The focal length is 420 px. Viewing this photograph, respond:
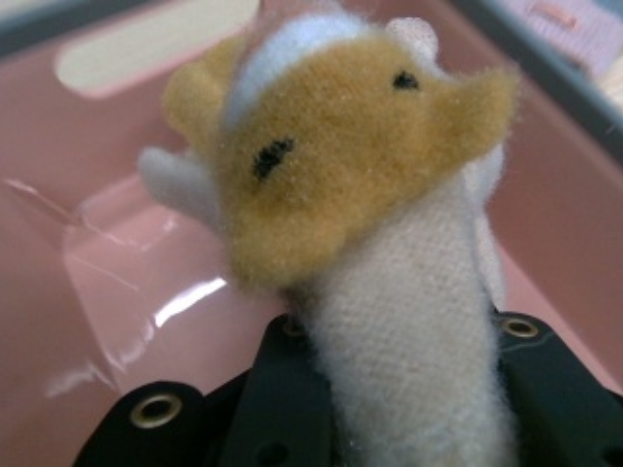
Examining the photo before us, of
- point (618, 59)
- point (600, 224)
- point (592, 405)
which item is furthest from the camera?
point (618, 59)

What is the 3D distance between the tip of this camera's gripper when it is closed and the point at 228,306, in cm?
10.2

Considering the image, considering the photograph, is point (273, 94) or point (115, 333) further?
point (115, 333)

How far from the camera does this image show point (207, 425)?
0.219ft

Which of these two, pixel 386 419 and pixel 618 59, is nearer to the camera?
pixel 386 419

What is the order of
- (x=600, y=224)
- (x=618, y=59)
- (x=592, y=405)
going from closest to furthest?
(x=592, y=405), (x=600, y=224), (x=618, y=59)

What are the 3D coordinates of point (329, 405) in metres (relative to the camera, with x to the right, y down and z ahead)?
(0.003, 0.026, 0.063)

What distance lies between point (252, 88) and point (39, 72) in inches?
4.60

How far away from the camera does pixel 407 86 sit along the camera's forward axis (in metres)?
0.068

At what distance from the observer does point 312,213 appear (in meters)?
0.068

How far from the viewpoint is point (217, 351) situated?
187 millimetres

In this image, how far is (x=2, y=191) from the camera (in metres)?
0.166

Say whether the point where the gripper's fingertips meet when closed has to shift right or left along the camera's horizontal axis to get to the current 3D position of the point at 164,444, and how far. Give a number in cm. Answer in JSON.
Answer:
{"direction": "left", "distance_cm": 3.9}

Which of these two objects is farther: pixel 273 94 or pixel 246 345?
pixel 246 345

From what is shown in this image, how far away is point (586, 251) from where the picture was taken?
0.150m

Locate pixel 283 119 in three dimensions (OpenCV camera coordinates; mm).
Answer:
(-4, -18, 69)

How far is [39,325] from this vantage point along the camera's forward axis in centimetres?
16.2

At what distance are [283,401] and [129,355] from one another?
148 millimetres

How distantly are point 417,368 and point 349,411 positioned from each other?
0.51 inches

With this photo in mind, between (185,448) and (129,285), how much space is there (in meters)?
0.154

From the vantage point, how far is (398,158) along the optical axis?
0.067 m

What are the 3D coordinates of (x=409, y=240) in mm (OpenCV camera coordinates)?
(17, 1, 70)

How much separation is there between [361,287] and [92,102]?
0.488 feet

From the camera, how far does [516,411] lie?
0.063 meters

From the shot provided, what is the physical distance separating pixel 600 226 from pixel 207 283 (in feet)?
0.529

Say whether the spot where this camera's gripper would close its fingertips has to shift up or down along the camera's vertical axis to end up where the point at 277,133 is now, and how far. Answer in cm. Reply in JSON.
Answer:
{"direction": "up", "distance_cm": 2.4}

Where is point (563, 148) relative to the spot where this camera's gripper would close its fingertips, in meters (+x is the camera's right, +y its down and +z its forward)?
(0.066, -0.036, 0.024)
